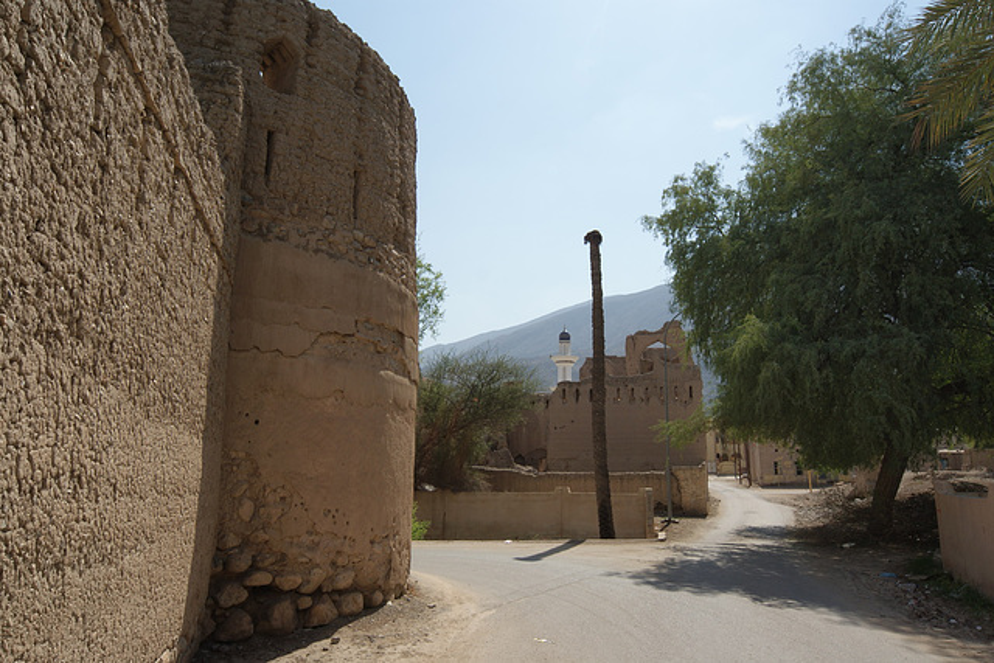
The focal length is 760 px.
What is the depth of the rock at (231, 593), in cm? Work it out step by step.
Edge pixels: (215, 595), (248, 595)
Actual span ≈ 27.3 cm
Span in pixels = 248 - 215 = 33 px
Distance from the camera = focal length × actual span / span in pixels = 760 × 27.3 / 33 = 628.7 cm
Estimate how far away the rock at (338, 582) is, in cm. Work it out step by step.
Edge pixels: (323, 582), (354, 578)
Actual span ≈ 29.0 cm
Span in pixels = √((354 - 323)² + (582 - 578)²) = 31 px
Distance from the camera = focal length × actual span / span in pixels = 760 × 29.0 / 31 = 711.0 cm
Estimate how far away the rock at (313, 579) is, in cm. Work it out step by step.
Edge pixels: (323, 569), (300, 593)
Actual span ≈ 30.5 cm
Span in pixels = √((323 - 300)² + (593 - 569)²) = 33 px
Distance from the camera = focal length × actual span / span in pixels = 760 × 30.5 / 33 = 702.4 cm
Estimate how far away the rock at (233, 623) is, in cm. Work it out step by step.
Edge pixels: (215, 628), (254, 627)
Actual span ≈ 31.9 cm
Span in pixels = √((254 - 215)² + (628 - 627)²) = 39 px
Distance from the camera = focal length × actual span / span in pixels = 760 × 31.9 / 39 = 621.6 cm
